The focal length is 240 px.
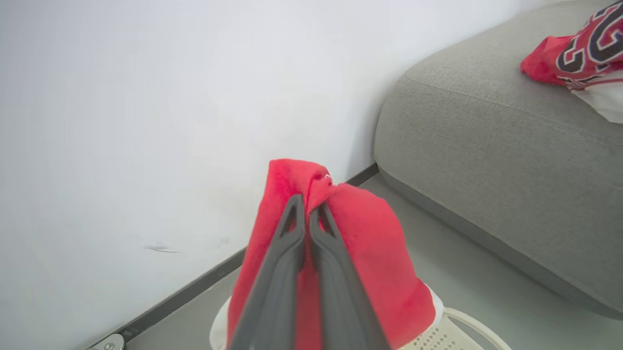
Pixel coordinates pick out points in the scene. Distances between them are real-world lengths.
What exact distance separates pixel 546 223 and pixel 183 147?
1.823 ft

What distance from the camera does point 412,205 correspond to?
0.630 m

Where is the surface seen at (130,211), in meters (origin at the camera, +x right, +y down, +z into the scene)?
(-0.274, 0.063, 0.343)

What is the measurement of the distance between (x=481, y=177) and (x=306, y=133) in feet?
1.058

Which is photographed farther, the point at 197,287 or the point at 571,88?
the point at 197,287

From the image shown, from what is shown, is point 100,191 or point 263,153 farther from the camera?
point 263,153

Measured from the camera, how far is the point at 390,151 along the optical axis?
1.791 feet

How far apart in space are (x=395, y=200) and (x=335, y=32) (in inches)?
17.65

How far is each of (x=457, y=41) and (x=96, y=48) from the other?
778 mm

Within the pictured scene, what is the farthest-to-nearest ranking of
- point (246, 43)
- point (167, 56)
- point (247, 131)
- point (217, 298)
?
1. point (217, 298)
2. point (247, 131)
3. point (246, 43)
4. point (167, 56)

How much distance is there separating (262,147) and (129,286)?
1.123 ft

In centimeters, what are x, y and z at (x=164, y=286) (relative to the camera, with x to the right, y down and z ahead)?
(-29.2, 22.9, 45.0)

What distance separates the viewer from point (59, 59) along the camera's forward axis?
0.725 ft

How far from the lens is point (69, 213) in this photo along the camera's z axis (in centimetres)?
29.3

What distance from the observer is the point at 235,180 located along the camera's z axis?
432 mm

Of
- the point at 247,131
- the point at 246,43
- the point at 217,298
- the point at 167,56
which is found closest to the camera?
the point at 167,56

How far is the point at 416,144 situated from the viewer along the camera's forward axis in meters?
0.474

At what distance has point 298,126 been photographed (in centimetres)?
45.9

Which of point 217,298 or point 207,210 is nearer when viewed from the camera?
point 207,210

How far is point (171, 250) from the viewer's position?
0.420 metres

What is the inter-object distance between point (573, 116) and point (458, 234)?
34.9 centimetres

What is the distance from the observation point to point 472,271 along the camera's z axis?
490 millimetres

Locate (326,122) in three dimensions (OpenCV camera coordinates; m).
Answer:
(0.029, -0.100, 0.500)
